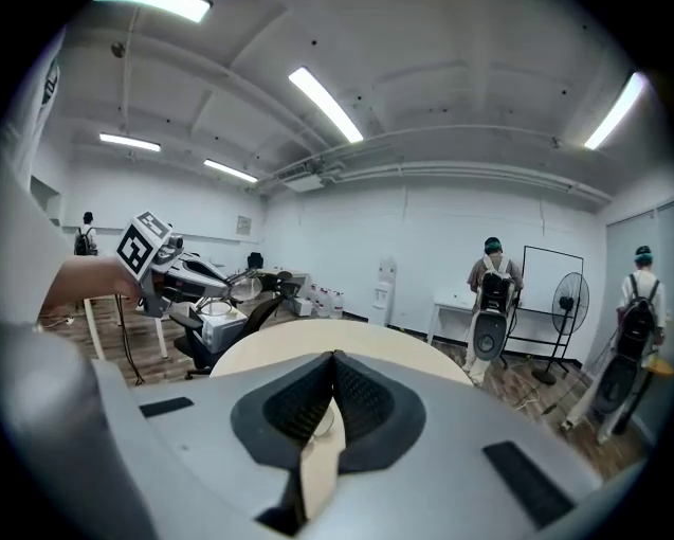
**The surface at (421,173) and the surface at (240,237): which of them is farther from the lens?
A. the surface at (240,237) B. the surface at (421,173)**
A

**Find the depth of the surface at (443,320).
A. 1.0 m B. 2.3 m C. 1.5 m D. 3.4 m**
B

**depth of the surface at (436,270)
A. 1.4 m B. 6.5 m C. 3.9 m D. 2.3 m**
D

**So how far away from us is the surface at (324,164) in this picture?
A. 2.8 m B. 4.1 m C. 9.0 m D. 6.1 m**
A

